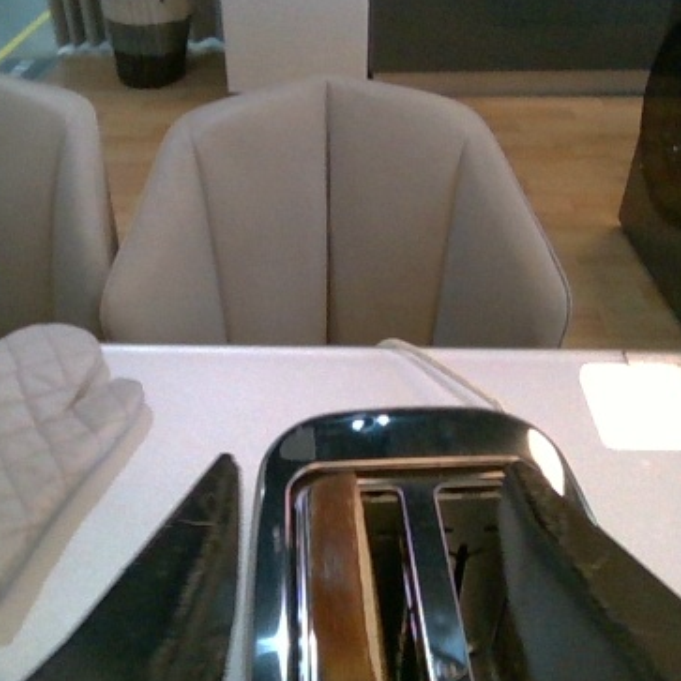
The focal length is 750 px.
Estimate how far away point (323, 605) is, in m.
0.271
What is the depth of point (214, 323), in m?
0.865
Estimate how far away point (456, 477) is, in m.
0.352
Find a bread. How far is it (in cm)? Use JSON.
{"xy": [346, 618], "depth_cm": 26.4}
